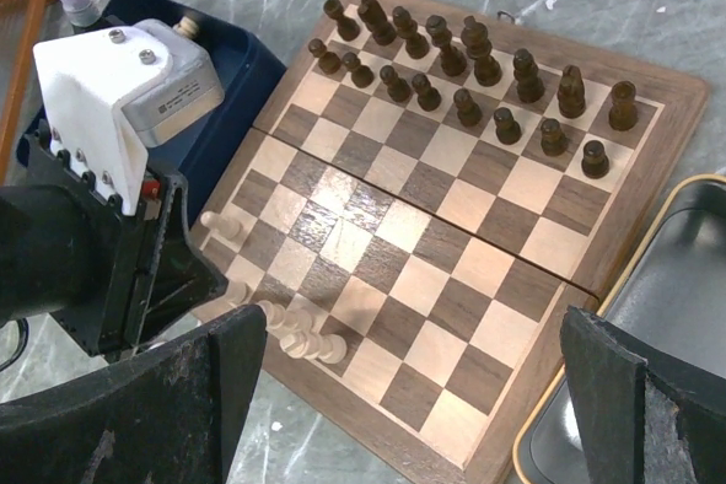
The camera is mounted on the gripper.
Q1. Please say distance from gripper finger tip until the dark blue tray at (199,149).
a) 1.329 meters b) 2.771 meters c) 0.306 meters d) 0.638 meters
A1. c)

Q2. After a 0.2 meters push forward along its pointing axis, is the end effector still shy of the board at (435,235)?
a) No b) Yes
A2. a)

